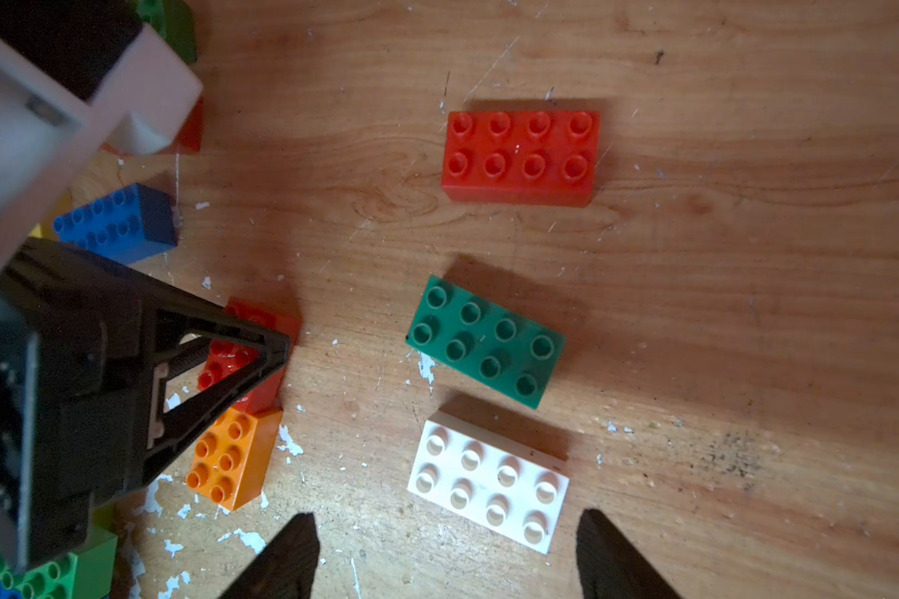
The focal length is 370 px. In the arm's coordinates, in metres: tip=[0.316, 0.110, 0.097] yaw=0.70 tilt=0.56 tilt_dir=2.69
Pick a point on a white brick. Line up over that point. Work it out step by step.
White brick: pixel (489, 483)
Going straight down, the gripper lands at: (489, 458)
Error right in the picture ≈ -0.001 m
Error up in the picture ≈ -0.010 m
Picture right, in the arm's axes = (cos(yaw), sin(yaw)) = (cos(0.70), sin(0.70)) = (0.765, 0.644)
Picture up, in the arm's axes = (-sin(yaw), cos(yaw)) = (-0.644, 0.765)
Move = error right × picture right + error up × picture up = -0.001 × (0.765, 0.644) + (-0.010) × (-0.644, 0.765) = (0.006, -0.008) m
New position = tip + move = (0.316, 0.110) + (0.006, -0.008) = (0.322, 0.102) m
Length of the move = √(0.006² + (-0.008)²) = 0.010 m
Already lined up (within 0.02 m)? 0.010 < 0.02, so yes
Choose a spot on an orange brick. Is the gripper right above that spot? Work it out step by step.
Orange brick: pixel (231, 455)
Going straight down, the gripper lands at: (489, 458)
Error right in the picture ≈ -0.135 m
Error up in the picture ≈ -0.009 m
Picture right, in the arm's axes = (cos(yaw), sin(yaw)) = (cos(0.70), sin(0.70)) = (0.765, 0.644)
Picture up, in the arm's axes = (-sin(yaw), cos(yaw)) = (-0.644, 0.765)
Move = error right × picture right + error up × picture up = -0.135 × (0.765, 0.644) + (-0.009) × (-0.644, 0.765) = (-0.097, -0.094) m
New position = tip + move = (0.316, 0.110) + (-0.097, -0.094) = (0.219, 0.016) m
Length of the move = √((-0.097)² + (-0.094)²) = 0.135 m
Lined up (within 0.02 m)? 0.135 ≥ 0.02, so no
